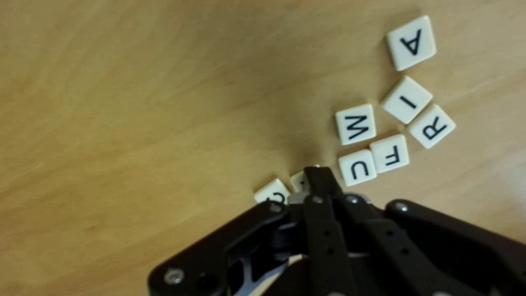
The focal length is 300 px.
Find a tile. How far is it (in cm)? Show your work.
Pixel: (409, 39)
Opposite edges: (404, 24), (421, 61)
Apparent span = sqrt((421 - 404)^2 + (61 - 24)^2) = 41 px
Actual span: about 1.9 cm
Depth = focal length * actual span / apparent span = 300 * 1.9 / 41 = 13.9 cm
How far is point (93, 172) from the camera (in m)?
0.171
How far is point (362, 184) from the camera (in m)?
0.179
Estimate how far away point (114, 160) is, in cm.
16.7
